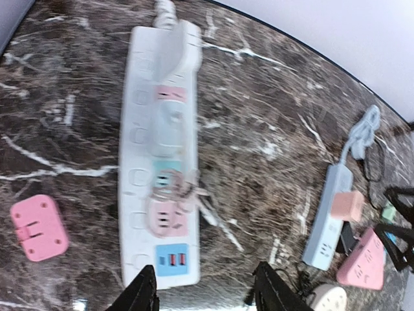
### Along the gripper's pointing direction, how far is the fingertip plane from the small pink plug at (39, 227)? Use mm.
Roughly 69 mm.

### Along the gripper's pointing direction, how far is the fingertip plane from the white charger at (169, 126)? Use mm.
Roughly 156 mm.

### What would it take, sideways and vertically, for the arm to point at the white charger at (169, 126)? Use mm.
Left 36 mm, up 23 mm.

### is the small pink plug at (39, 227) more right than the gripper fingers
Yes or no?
No.

